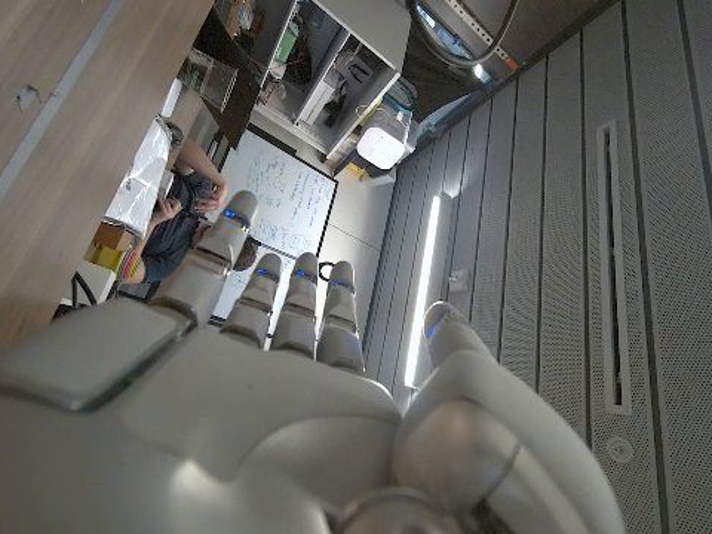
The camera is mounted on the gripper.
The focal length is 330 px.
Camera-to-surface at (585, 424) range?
3.9 ft
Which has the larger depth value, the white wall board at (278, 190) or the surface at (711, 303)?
The white wall board at (278, 190)
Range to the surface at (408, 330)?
7.4 ft
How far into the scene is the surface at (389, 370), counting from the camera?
7.4 ft
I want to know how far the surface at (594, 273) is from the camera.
4.5 ft
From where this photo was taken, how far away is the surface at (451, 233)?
7.4 ft
